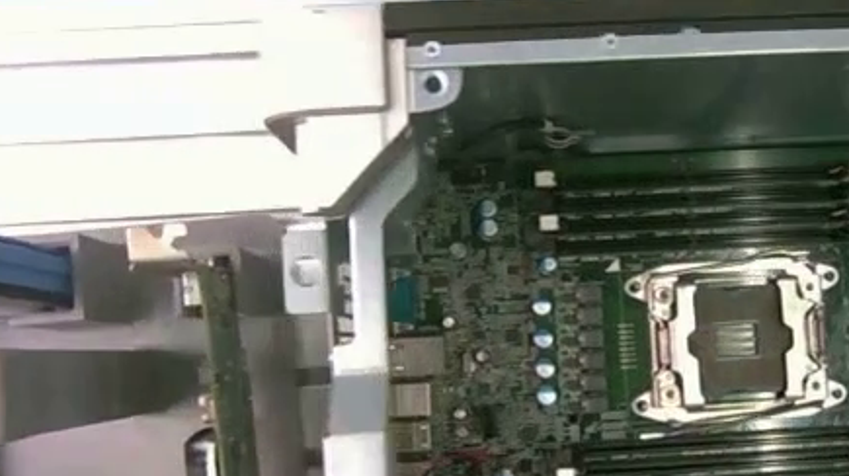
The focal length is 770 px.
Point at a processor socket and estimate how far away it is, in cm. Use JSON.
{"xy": [736, 326], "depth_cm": 36.1}
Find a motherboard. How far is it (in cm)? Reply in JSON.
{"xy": [672, 361], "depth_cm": 35.7}
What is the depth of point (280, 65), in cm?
21.2
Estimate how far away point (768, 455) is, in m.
0.361
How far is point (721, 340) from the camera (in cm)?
36.0
